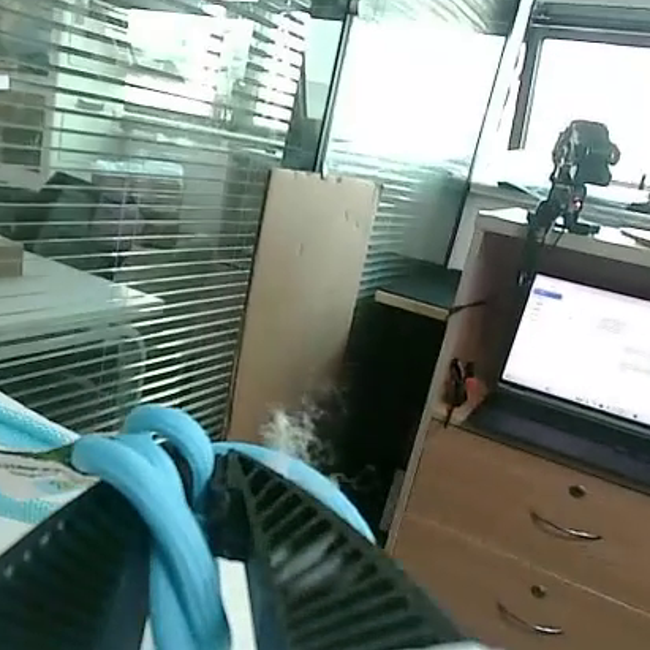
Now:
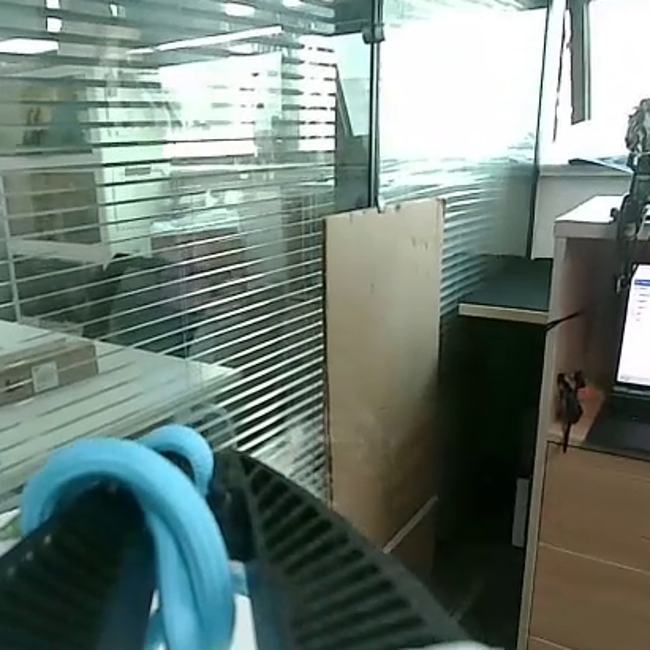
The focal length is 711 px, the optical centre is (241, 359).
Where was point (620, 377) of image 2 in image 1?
[505, 375]
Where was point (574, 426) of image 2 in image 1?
[458, 408]
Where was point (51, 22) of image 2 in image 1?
out of view
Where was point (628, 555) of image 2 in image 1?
[482, 536]
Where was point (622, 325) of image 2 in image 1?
[516, 330]
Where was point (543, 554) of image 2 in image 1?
[406, 523]
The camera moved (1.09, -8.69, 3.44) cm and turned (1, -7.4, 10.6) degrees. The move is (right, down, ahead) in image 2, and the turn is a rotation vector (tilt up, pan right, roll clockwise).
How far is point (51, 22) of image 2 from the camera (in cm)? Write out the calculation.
In image 1: out of view, so can't triangulate
Depth by eye ≈ 78.9 cm
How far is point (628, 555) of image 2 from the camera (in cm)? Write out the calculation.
In image 1: (482, 536)
Lens distortion: small
With the camera's turn undone = (482, 536) rotated by (-1, 7.4, -10.6) degrees = (623, 501)
Parallax in y = 501 − 555 = -54 px
Pixels from centre = 501 − 359 = 142 px
Depth = (focal length × move down − pixels from centre × move ahead) ÷ parallax = (711 × (-8.69) − 142 × 3.44) ÷ (-54) = (-6178.59 − 488.48) ÷ (-54) = -6667.07 ÷ (-54) = 123.5 cm
